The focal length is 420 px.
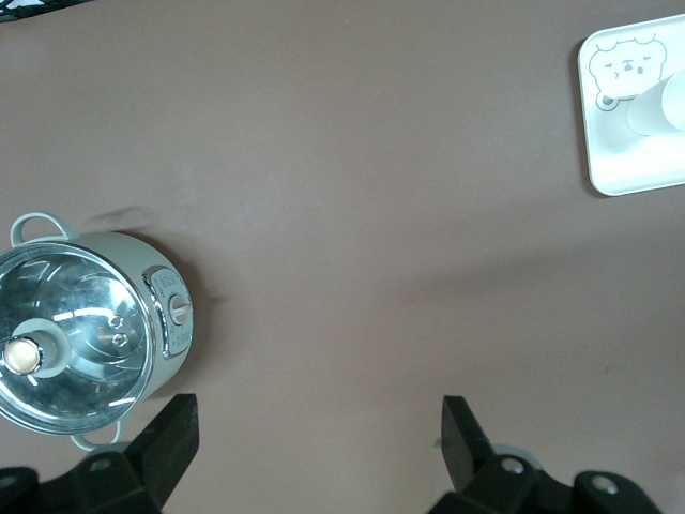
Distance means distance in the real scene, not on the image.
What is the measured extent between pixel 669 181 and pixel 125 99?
0.78 metres

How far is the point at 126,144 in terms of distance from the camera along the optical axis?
0.60m

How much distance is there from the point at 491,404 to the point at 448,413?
54.9cm

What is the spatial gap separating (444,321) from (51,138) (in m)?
0.64

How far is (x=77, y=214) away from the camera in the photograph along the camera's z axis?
2.020 feet

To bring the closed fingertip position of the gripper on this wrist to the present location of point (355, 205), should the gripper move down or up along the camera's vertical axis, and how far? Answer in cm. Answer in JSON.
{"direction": "up", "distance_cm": 14.4}

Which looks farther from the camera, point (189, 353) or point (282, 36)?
point (189, 353)

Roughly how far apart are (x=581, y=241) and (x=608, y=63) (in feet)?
0.80

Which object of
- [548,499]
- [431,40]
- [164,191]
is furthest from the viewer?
[164,191]

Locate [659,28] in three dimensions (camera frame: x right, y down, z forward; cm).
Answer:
(42.3, -31.4, 55.6)

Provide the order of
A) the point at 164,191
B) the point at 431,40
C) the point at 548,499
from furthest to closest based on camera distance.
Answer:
the point at 164,191 → the point at 431,40 → the point at 548,499

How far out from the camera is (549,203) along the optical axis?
1.936 feet

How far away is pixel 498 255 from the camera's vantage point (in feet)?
1.97

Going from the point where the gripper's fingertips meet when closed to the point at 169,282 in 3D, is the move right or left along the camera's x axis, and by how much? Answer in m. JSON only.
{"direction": "left", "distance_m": 0.221}

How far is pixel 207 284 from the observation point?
0.62 metres

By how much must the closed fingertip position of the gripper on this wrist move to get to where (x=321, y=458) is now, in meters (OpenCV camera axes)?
(-0.028, 0.247, 0.484)

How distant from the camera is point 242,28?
576mm

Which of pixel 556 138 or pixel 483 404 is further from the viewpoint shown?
pixel 483 404

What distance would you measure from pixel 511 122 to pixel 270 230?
0.38 metres

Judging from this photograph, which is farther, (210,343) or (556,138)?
(210,343)

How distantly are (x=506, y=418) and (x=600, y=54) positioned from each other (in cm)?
53.7

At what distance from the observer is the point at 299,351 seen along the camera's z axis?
630mm

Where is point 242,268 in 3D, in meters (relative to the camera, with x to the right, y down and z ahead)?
(-0.154, 0.010, 0.618)

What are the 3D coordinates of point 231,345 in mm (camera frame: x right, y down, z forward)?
(-174, 128, 632)

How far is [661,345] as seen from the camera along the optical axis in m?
0.61

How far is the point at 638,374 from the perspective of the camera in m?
0.61

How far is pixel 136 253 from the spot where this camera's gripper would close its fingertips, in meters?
0.46
